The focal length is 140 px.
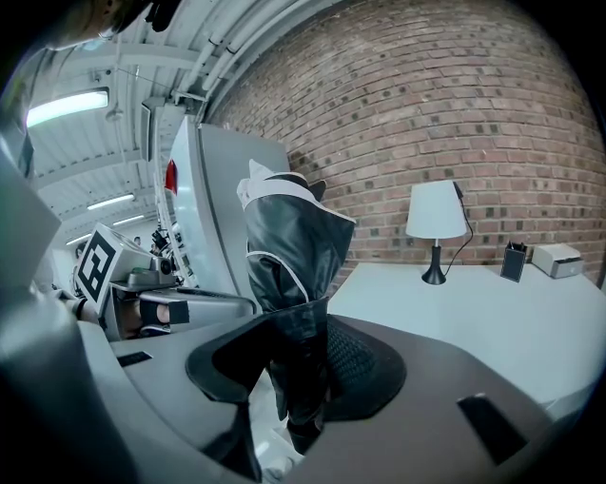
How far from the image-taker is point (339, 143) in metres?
0.65

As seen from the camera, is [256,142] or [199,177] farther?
[256,142]

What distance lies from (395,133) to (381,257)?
23.59 inches

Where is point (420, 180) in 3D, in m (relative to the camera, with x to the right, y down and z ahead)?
(0.507, -0.268, 0.500)

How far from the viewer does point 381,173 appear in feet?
1.93

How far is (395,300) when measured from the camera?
0.42m

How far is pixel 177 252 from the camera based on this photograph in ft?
2.39

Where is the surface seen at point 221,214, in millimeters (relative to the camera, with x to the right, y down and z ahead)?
(-291, -99, 468)

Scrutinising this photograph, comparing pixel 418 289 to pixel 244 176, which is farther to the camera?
pixel 244 176

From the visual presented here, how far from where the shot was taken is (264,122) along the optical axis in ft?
2.80

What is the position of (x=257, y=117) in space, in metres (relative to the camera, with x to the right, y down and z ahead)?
(-0.345, -0.955, 0.873)

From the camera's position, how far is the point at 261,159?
61.4 centimetres

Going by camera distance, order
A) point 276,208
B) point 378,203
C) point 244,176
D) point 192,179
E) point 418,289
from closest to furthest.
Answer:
point 276,208, point 192,179, point 418,289, point 244,176, point 378,203

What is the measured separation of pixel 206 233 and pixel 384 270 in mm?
759

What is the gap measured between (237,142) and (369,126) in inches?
23.72

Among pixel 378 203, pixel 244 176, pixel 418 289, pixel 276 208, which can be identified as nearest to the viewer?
pixel 276 208

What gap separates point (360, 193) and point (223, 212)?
621 millimetres

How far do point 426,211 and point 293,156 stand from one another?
2.529 ft

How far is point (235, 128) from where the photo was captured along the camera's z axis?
1044 millimetres

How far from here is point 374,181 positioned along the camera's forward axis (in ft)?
2.03

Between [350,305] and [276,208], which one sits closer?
[276,208]

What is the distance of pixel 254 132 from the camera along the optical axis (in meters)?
0.94

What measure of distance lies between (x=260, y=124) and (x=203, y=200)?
0.88 m
